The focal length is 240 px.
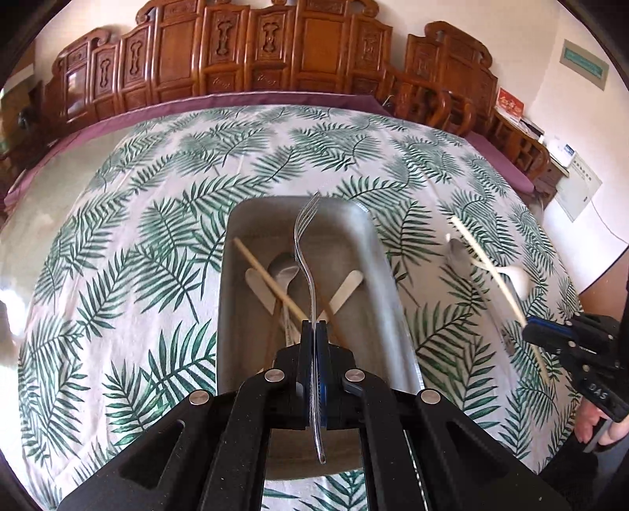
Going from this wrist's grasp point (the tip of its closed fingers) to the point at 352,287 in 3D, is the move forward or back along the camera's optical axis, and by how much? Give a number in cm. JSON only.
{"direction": "forward", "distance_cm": 8.5}

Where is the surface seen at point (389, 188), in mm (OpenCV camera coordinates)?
(111, -118, 332)

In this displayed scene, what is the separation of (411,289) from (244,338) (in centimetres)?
16.8

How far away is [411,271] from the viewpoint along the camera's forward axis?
0.248 metres

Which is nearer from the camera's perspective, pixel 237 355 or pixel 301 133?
pixel 237 355

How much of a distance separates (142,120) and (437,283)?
1148 mm

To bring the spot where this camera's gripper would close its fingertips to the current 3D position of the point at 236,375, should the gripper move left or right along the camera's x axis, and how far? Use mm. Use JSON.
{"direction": "left", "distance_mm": 57}

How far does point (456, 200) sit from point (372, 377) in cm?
38.5

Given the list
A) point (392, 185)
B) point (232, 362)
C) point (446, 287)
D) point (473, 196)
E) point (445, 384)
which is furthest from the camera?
point (473, 196)

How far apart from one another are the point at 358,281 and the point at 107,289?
0.260 meters

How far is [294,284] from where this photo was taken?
0.700 feet

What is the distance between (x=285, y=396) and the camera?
0.074 m

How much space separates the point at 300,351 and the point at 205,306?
0.134 metres

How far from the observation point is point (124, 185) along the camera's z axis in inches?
10.81

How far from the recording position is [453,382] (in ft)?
0.594

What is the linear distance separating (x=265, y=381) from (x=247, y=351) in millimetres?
111

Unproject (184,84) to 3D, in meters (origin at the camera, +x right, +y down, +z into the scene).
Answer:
(-0.629, -0.887, 0.792)

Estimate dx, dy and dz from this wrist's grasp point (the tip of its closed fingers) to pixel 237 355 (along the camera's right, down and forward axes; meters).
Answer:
(-0.058, 0.033, 0.039)

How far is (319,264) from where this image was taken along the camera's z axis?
9.14 inches

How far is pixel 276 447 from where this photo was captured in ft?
0.451

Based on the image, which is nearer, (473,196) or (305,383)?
(305,383)

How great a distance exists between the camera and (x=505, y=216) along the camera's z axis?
0.364 meters

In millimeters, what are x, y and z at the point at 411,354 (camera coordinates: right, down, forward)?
(63, 56, 141)

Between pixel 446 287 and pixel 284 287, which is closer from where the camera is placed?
pixel 284 287

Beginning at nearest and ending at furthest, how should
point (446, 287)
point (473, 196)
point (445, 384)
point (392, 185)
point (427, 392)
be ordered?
point (427, 392)
point (445, 384)
point (446, 287)
point (392, 185)
point (473, 196)

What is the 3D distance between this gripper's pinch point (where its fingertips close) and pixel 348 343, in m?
0.073

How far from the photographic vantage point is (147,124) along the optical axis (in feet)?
1.339
